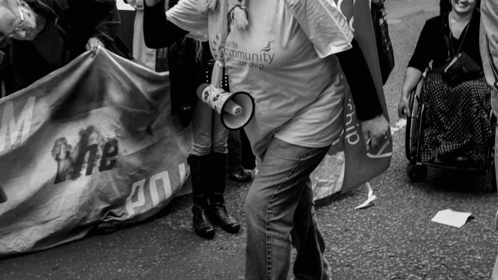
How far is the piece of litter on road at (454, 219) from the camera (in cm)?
434.8
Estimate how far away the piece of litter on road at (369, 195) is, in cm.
464.8
